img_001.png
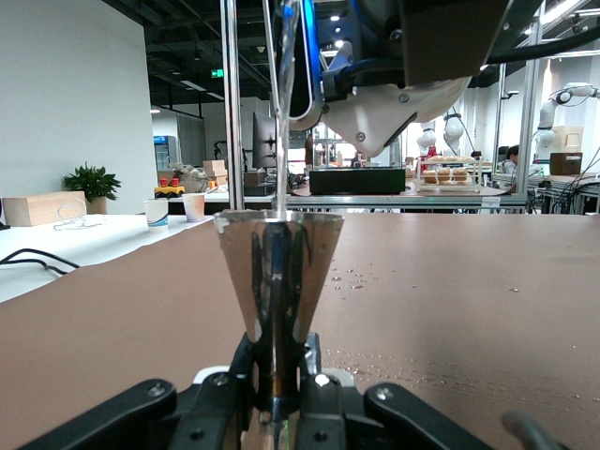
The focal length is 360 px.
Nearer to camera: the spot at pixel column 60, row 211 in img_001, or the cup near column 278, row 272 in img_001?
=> It looks like the cup near column 278, row 272 in img_001 is nearer.
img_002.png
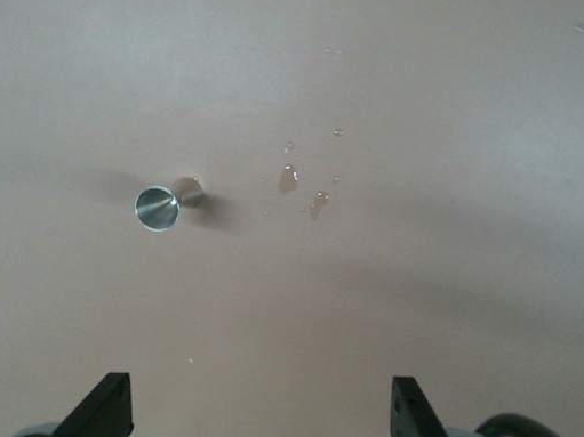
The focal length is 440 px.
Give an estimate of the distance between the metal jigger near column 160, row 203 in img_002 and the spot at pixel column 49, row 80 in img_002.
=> Close to 9.5 inches.
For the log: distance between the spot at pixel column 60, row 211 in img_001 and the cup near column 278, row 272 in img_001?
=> Roughly 55.3 inches in a straight line.
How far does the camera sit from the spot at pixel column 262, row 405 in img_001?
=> Roughly 4.9 inches from the viewpoint.
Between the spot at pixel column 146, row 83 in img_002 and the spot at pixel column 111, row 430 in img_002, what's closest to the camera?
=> The spot at pixel column 111, row 430 in img_002 is nearer the lens.
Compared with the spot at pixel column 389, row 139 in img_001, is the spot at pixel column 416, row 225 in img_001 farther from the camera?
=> Yes
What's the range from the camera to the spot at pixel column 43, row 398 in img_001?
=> It's 11.0 inches away.
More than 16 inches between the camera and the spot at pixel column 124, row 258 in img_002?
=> Yes
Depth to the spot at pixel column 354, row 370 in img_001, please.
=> The camera is 12.3 inches from the spot at pixel column 354, row 370 in img_001.
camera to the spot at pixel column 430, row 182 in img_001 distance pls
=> 81.7 inches.
